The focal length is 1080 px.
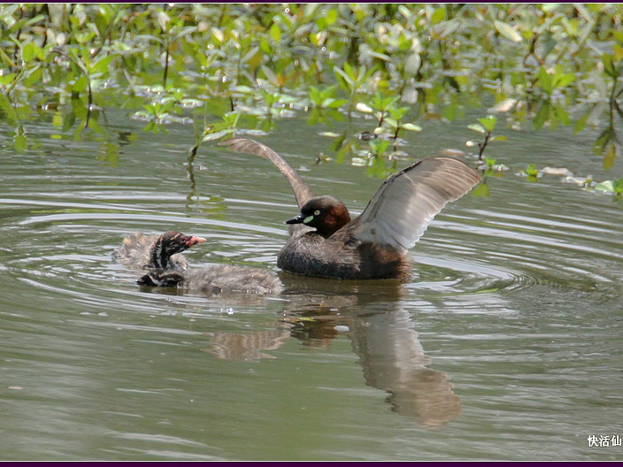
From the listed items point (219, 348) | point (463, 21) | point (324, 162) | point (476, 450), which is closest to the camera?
point (476, 450)

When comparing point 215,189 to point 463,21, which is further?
point 463,21

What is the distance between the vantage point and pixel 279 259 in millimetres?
7998

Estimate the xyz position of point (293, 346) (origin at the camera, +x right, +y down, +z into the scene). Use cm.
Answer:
(-10, 60, 577)

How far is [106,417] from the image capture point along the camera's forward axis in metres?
4.57

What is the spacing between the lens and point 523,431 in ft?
15.3

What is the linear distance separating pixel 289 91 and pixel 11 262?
726 centimetres

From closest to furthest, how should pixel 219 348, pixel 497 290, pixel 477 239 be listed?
1. pixel 219 348
2. pixel 497 290
3. pixel 477 239

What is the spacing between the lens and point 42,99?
12.8 m

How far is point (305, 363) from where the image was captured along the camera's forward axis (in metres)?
5.46

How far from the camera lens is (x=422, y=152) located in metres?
11.3

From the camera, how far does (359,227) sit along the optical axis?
7.93m

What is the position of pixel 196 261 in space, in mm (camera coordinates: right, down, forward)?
(-864, 208, 8049)

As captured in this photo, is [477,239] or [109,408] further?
[477,239]

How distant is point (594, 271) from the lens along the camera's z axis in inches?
309

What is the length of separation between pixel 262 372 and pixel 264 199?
4.34m

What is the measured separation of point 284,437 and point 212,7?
14287 millimetres

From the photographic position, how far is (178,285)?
7.12 meters

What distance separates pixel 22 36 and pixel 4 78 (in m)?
2.76

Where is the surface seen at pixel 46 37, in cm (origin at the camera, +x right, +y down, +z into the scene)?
(-341, -252, 1384)

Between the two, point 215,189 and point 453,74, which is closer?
point 215,189

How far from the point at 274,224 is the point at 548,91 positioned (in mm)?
6445

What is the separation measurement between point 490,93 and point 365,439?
10.8m
